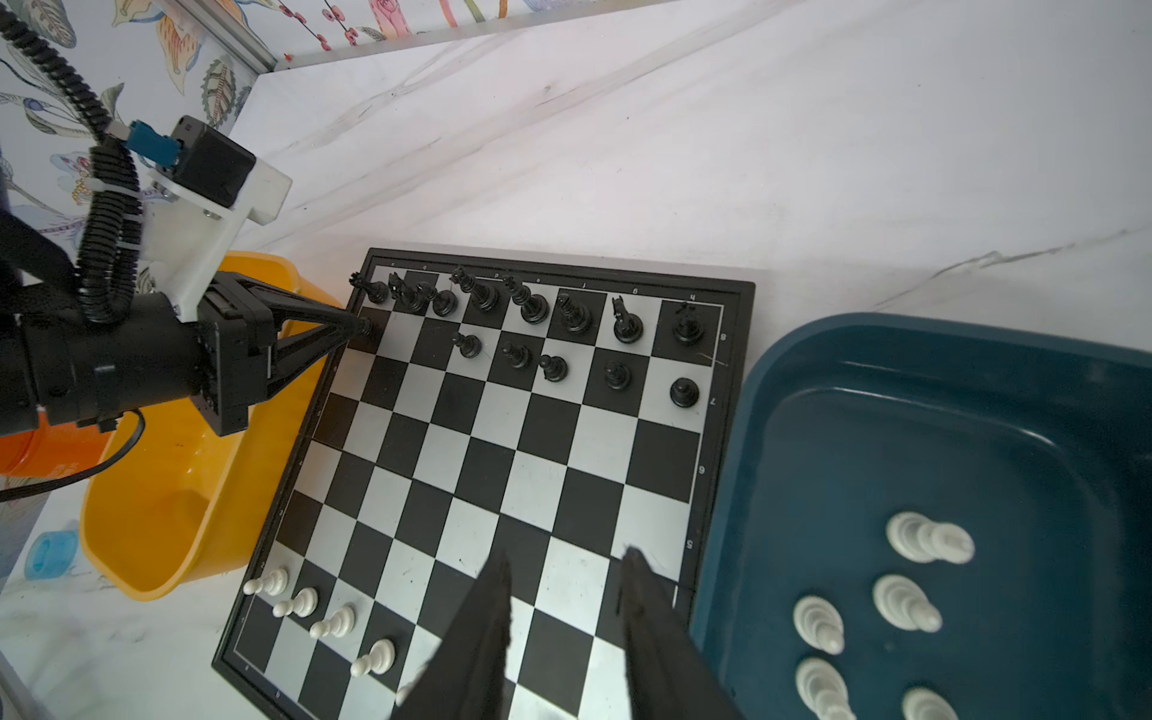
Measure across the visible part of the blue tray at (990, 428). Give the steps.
Physical size ≈ 15.0 cm
Edges: (921, 685), (924, 319)
Size in the image = √((924 - 921)² + (685 - 319)²) = 366 px
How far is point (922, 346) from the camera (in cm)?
17.0
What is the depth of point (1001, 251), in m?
0.21
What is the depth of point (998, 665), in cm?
16.9
